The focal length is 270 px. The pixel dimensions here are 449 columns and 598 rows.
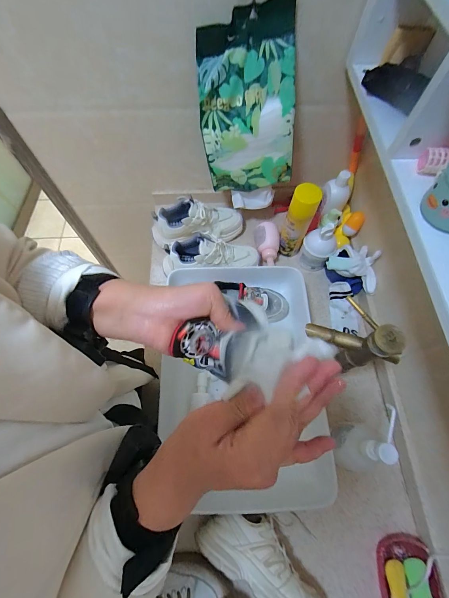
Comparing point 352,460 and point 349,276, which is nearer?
point 352,460

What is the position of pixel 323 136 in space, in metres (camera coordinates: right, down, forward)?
(0.242, -0.400, 0.672)

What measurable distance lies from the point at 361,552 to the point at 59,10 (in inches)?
44.73

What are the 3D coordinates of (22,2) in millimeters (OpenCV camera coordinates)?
(-349, -511, 466)

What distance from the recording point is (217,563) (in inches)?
18.19

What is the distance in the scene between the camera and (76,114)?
63.2cm

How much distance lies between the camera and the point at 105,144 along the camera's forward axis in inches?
27.78

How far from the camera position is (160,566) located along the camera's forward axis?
8.26 inches

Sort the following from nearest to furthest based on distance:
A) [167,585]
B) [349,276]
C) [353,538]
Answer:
[167,585] → [353,538] → [349,276]

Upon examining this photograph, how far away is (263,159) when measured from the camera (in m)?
0.639

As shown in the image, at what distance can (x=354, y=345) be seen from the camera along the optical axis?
466 mm

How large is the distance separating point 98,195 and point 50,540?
87.3 centimetres

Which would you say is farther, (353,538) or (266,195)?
(266,195)

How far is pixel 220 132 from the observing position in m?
0.590

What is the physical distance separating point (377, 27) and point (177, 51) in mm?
362

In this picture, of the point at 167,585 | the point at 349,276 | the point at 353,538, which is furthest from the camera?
the point at 349,276

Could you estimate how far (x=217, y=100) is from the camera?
0.557 meters

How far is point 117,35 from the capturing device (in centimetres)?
51.3

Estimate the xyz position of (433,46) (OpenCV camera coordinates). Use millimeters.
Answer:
(342, -416, 453)

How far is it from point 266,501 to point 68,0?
3.037 feet

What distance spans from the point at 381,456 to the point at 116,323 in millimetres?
438

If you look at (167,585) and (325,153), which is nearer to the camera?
(167,585)

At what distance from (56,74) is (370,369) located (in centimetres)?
96.4
